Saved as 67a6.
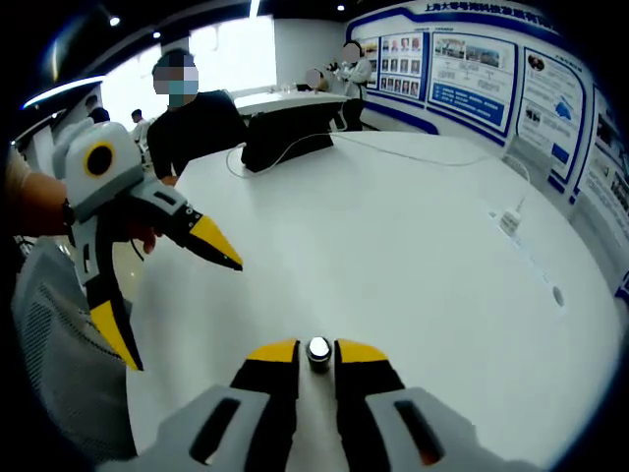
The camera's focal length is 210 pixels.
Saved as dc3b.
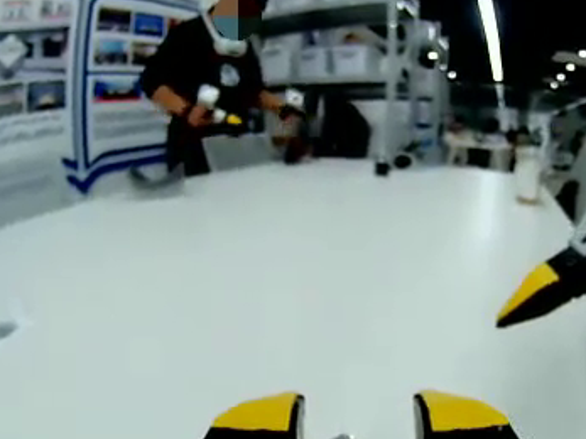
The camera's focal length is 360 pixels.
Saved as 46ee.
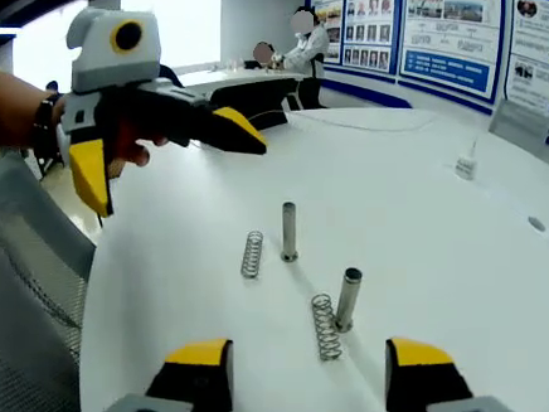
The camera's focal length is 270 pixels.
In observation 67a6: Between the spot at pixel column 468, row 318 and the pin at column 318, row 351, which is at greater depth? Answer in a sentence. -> It would be the spot at pixel column 468, row 318.
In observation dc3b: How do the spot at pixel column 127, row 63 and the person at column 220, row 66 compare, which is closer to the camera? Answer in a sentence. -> That would be the person at column 220, row 66.
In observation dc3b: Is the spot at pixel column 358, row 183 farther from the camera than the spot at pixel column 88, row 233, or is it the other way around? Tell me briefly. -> the spot at pixel column 358, row 183
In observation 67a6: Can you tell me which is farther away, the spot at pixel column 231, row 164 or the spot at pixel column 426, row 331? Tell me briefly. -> Probably the spot at pixel column 231, row 164.
